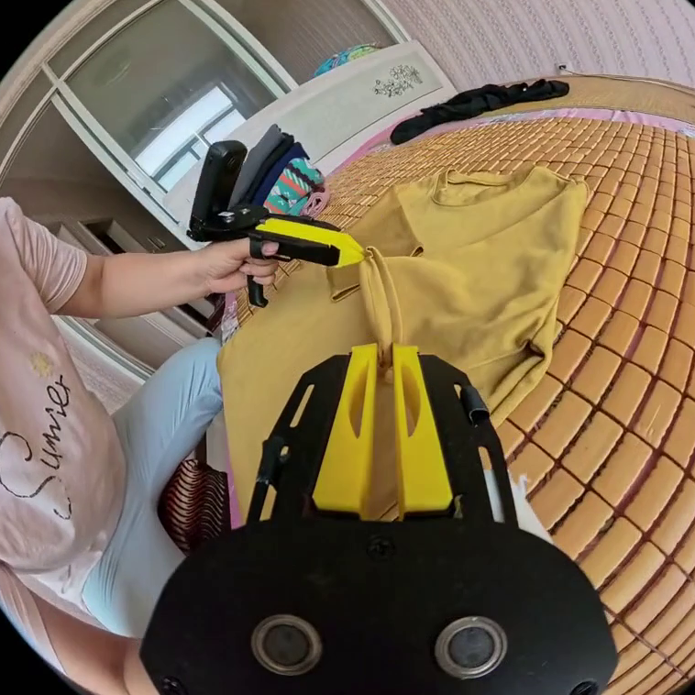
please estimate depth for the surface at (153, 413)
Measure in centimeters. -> That's 43.9 centimeters.
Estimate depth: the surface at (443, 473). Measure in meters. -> 0.062 meters or so.
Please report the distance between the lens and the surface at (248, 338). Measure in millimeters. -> Approximately 450 millimeters.
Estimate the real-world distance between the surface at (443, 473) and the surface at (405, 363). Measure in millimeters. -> That's roughly 51 millimeters.
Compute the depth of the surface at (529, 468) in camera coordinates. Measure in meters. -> I'd say 0.109 meters.
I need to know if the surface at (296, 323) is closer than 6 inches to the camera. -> No.
